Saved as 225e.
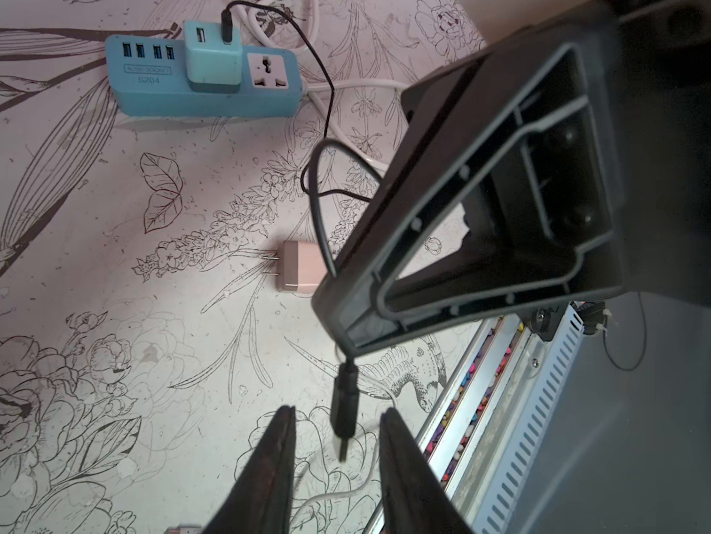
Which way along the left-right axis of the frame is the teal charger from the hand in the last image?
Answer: Left.
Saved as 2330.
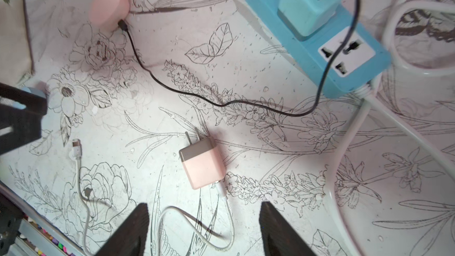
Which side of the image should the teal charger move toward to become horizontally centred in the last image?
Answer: Left.
